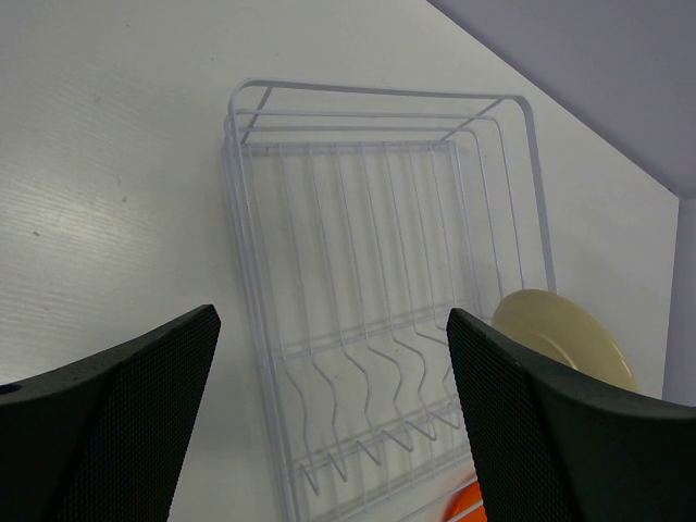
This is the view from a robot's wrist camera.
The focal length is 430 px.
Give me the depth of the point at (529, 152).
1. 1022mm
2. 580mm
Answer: 2
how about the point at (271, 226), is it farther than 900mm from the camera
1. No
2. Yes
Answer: 1
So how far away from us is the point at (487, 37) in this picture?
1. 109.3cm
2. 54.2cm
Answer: 2
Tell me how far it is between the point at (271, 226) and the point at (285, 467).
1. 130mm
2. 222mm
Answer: 2
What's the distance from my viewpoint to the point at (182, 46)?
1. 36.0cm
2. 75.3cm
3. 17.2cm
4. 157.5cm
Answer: 1
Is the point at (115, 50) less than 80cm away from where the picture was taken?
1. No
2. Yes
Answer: 2
